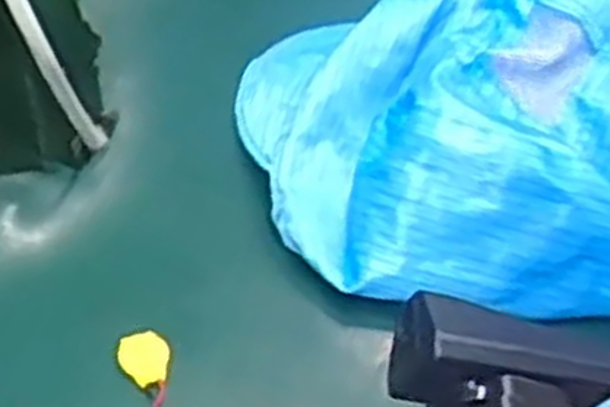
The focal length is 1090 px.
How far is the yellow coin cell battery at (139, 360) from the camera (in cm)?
45.4
